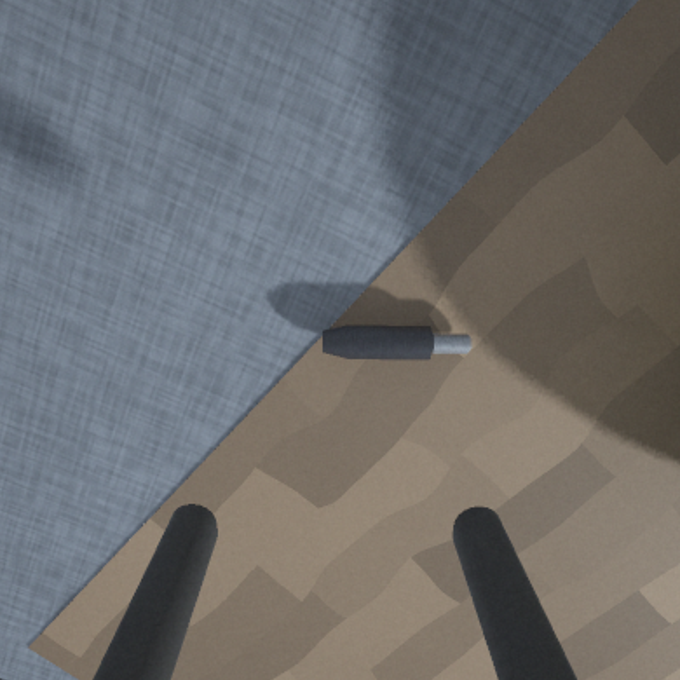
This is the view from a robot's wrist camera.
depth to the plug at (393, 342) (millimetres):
145
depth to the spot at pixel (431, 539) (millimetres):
171
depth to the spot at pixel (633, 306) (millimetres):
151
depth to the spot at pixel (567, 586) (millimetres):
176
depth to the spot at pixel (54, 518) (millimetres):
171
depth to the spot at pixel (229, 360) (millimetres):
156
